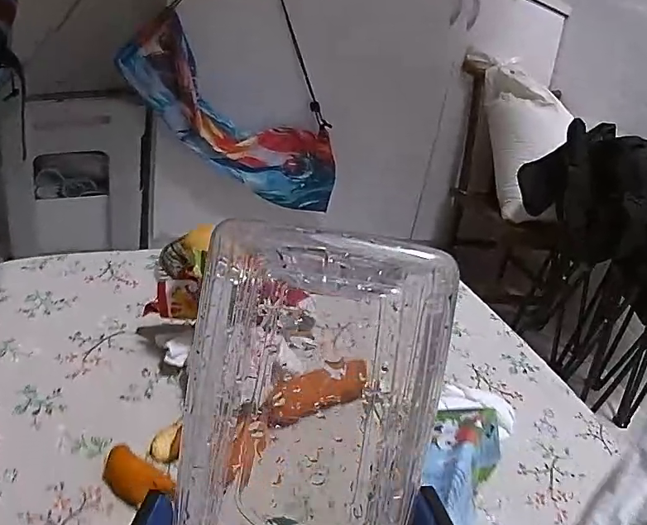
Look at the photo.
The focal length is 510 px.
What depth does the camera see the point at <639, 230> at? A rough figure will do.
90 cm
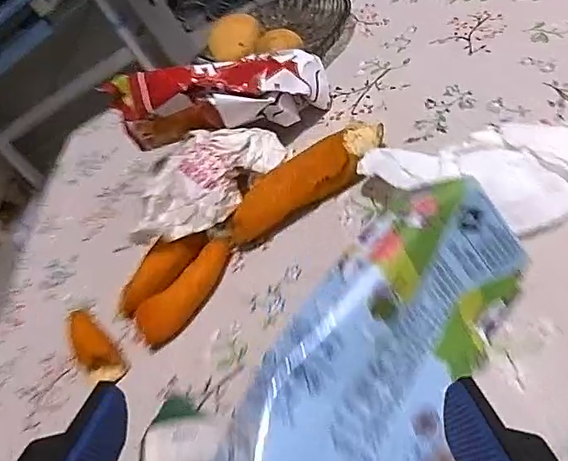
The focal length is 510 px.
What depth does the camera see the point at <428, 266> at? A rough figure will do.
16 cm
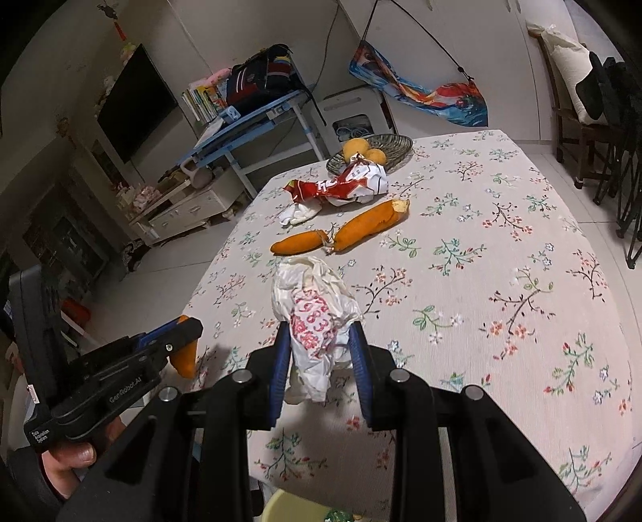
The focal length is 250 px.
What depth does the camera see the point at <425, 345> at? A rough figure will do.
15 cm
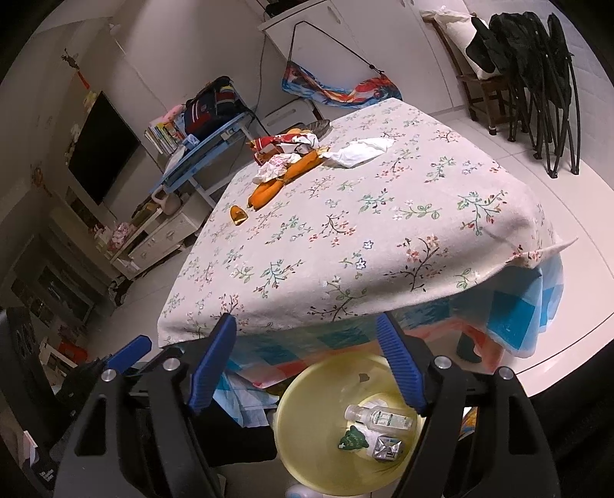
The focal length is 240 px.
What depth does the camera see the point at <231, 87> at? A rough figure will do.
100 cm
